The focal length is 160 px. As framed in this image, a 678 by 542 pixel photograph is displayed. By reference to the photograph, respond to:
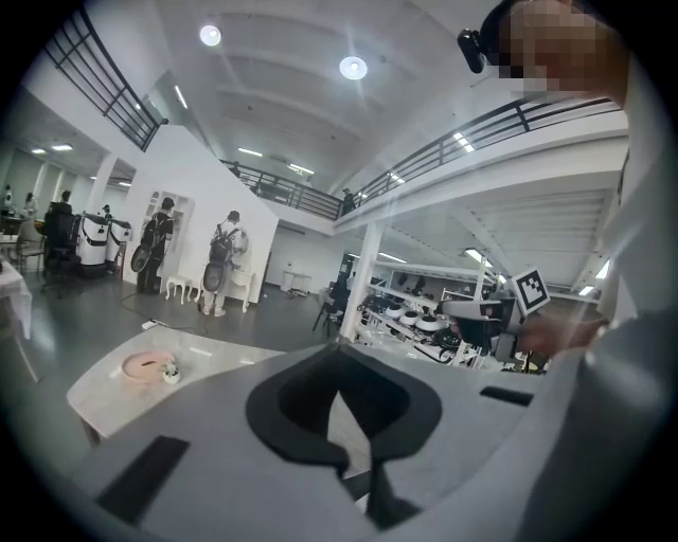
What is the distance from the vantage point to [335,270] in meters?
6.312

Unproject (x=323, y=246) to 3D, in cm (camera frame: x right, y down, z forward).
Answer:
(-56.9, -84.4, 603.0)

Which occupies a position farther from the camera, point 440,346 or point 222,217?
point 222,217

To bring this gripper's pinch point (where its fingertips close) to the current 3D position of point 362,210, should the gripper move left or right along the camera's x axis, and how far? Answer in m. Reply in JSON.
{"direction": "right", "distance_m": 0.518}

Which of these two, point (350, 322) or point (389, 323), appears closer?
point (389, 323)

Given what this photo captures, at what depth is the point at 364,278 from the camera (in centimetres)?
301.3

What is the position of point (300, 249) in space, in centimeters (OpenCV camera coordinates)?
(-140.4, -69.5, 574.9)

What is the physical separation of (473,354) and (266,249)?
3860 mm

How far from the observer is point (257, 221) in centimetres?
314.4

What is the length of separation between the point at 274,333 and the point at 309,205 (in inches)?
165.86

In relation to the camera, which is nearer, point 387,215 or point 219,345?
point 219,345

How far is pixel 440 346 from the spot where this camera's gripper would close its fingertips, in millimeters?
1822

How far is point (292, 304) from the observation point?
14.278ft

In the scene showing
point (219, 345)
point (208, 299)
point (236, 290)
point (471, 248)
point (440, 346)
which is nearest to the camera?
point (219, 345)

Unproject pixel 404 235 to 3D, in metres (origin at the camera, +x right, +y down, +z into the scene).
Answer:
(1.672, -0.834, 3.862)

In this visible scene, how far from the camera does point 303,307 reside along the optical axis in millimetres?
4379

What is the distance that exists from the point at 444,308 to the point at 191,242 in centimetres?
397.3

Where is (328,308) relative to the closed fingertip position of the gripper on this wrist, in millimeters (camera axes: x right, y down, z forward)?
(-192, 723, 2885)

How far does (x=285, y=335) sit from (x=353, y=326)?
1327 millimetres

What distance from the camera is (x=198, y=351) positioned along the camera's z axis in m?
0.527

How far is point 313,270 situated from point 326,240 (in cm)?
125.3

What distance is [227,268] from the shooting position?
7.369 feet

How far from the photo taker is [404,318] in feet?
6.519

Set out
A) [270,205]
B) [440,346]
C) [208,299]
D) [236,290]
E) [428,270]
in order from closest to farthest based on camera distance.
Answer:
[440,346]
[428,270]
[208,299]
[236,290]
[270,205]

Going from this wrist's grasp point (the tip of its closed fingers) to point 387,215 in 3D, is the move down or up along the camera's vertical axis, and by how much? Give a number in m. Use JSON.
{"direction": "up", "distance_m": 0.977}

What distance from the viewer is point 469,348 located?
1383 mm

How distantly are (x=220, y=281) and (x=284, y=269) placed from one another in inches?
138.68
